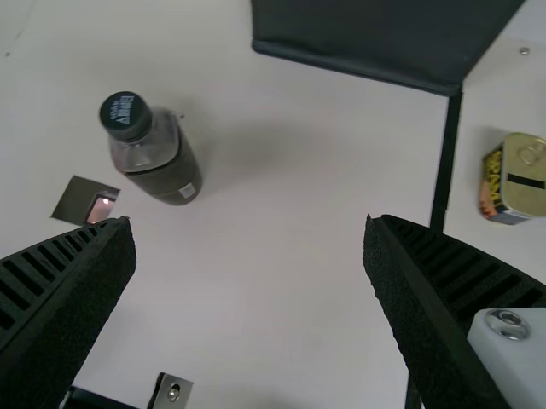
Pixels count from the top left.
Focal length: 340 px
Q1. Let me check the distance from the spot at (x=271, y=124) to the spot at (x=97, y=150).
A: 373 mm
B: 235 mm
A1. B

Q2. Can you tell how far the spot at (x=465, y=132) is from the camera?
A: 116 mm
B: 228 mm
C: 446 mm
D: 872 mm
A2. C

Q3. Say the depth of the spot at (x=162, y=265).
A: 630 mm
B: 1005 mm
C: 395 mm
D: 1603 mm
A3. C

Q4. Along the viewing direction, how far away is the spot at (x=258, y=323)?
A: 374 mm
B: 633 mm
A4. A

Q5. i need the depth for the spot at (x=271, y=124)
A: 452 mm
B: 228 mm
C: 115 mm
A5. A

Q6. Looking at this photo, what's the depth of the spot at (x=186, y=244)?
A: 402 mm
B: 213 mm
C: 113 mm
A6. A

Q7. How far into the scene is the spot at (x=97, y=150), counting from the camera?
A: 633 mm
B: 444 mm
C: 311 mm
D: 218 mm
A7. B

Q8. Camera-to-spot at (x=173, y=215) range?
A: 414 mm
B: 207 mm
A8. A

